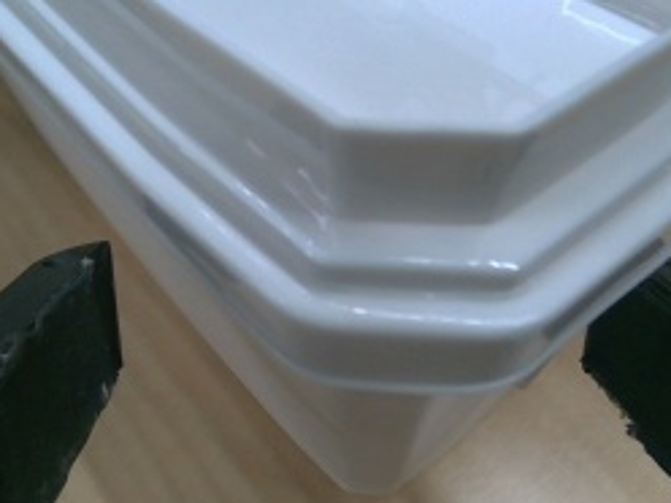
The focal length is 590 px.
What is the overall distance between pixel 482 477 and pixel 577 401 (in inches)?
1.45

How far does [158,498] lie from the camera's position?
161 millimetres

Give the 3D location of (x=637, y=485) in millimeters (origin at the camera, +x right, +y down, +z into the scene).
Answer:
(80, 62, 162)

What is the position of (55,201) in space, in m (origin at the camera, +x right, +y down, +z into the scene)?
(-0.110, -0.020, 0.222)

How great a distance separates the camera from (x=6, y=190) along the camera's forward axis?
0.23 m

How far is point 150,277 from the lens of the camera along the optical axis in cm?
20.1

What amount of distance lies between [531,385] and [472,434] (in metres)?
0.02

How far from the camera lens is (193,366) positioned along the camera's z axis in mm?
183

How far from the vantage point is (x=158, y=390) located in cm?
17.9

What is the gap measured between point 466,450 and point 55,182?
7.11 inches

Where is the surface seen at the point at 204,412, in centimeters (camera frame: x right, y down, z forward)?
(-4.0, 4.8, 17.5)

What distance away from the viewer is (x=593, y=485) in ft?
0.53

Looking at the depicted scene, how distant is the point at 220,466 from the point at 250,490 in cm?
1.1

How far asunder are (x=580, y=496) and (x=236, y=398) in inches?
3.87

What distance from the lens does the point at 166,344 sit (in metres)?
0.19

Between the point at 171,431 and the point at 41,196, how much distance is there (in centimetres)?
11.4

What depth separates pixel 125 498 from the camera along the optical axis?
161 millimetres

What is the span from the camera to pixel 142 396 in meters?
0.18
